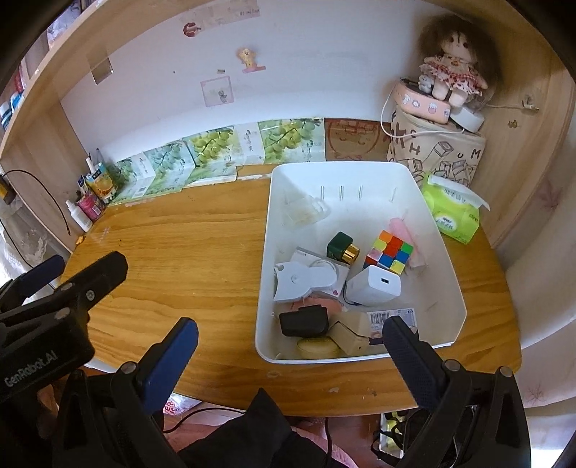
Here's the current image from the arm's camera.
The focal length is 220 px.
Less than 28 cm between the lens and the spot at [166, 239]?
no
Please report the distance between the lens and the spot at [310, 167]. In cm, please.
roughly 38.5 cm
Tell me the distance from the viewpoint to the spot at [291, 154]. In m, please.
roughly 0.543 m
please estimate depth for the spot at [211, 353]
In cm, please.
roughly 28.9 cm
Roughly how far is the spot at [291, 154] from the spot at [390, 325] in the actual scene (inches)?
roughly 21.0 in
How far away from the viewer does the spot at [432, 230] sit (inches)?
roughly 11.1 in
